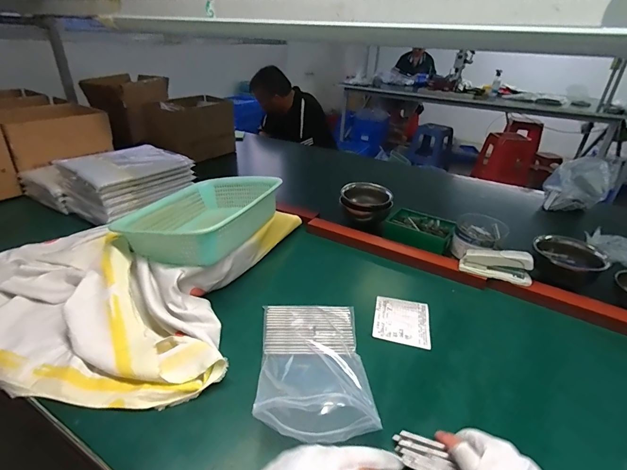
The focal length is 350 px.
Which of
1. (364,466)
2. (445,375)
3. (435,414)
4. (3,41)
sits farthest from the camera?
(3,41)

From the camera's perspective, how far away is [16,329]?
528 millimetres

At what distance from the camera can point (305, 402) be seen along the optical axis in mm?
382

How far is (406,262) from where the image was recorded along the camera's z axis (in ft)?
2.450

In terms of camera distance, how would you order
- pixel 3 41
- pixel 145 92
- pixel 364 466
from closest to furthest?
pixel 364 466 → pixel 145 92 → pixel 3 41

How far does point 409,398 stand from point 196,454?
27.3cm

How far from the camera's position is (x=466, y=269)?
67.9 centimetres

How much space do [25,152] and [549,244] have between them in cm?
135.5

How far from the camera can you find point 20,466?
1648 mm

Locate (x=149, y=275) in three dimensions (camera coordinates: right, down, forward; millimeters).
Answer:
(-267, 66, 564)

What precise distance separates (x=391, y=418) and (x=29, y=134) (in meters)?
1.146

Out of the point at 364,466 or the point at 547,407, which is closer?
the point at 364,466

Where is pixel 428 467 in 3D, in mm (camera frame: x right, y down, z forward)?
(124, 251, 373)

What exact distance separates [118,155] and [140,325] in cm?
55.3

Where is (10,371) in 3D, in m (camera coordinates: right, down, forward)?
(-0.409, 0.184, 0.469)

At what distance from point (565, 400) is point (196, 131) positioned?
129.4 cm

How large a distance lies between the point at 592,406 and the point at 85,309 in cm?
71.4

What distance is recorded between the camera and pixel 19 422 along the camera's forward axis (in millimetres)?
1672

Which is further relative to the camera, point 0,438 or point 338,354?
point 0,438

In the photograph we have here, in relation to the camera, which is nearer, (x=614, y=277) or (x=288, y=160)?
(x=614, y=277)

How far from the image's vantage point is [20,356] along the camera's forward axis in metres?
0.487

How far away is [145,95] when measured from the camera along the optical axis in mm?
1401

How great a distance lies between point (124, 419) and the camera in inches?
16.46
